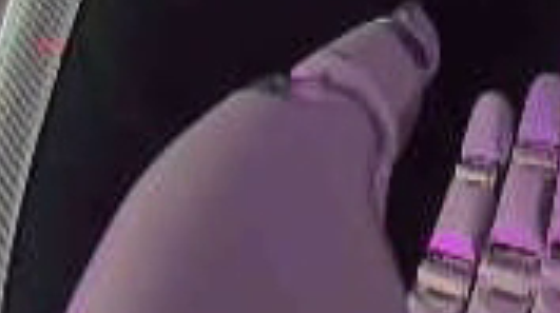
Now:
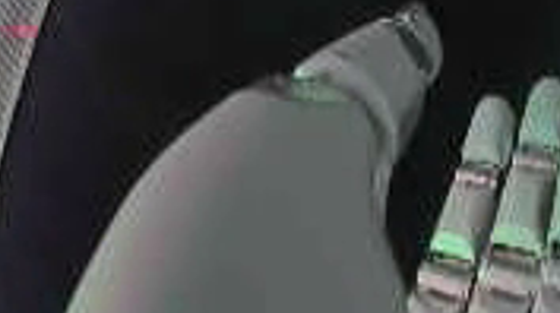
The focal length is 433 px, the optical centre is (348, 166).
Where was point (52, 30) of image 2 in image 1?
[78, 46]
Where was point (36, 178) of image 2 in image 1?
[63, 193]
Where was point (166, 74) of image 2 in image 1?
[193, 92]
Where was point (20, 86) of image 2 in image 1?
[47, 102]
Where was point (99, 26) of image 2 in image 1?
[125, 43]
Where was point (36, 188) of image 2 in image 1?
[63, 203]
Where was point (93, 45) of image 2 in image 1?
[119, 62]
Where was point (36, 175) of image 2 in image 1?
[63, 190]
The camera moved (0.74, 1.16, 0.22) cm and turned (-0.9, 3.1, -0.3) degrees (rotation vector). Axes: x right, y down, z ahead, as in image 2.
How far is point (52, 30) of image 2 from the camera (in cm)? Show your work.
Match in image 1: (78, 46)
Lens distortion: too large to triangulate
Depth by eye: about 103.6 cm
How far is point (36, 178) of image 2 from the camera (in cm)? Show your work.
Match in image 1: (63, 193)
Lens distortion: too large to triangulate
Depth by eye: about 88.5 cm
